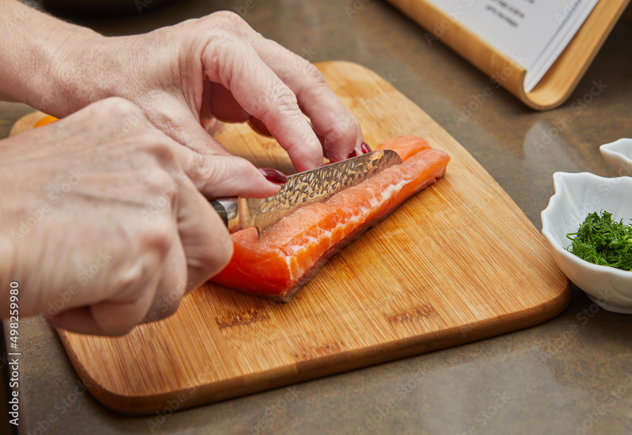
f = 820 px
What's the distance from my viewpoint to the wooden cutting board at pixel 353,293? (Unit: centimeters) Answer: ~45.9 cm
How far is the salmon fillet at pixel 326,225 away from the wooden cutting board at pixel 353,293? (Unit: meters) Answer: ~0.045 m
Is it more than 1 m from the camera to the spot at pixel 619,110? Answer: No
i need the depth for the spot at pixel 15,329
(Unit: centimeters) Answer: ~44.3 cm
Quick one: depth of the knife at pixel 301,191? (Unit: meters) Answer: ~0.484 m
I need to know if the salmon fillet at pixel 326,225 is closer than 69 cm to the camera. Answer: Yes
